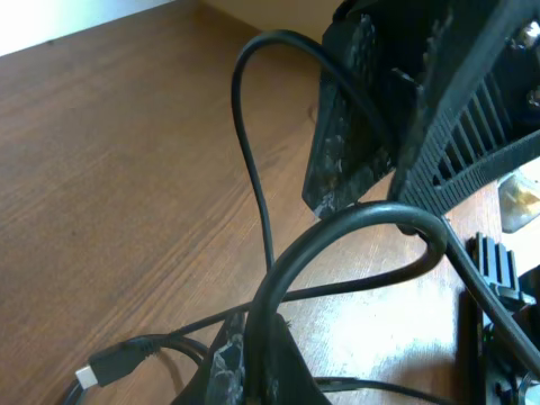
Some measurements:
> What's the depth to the surface at column 102, row 327?
32.2 centimeters
> What's the depth to the surface at column 135, row 198?
42.9 centimeters
> What's the depth to the surface at column 438, row 206?
11.3 centimeters
> What's the depth to the surface at column 464, row 143?
11.4 centimeters
> What's the depth to the surface at column 538, row 59?
11.1 centimeters
> What's the depth to the surface at column 25, row 59?
53.9 centimeters
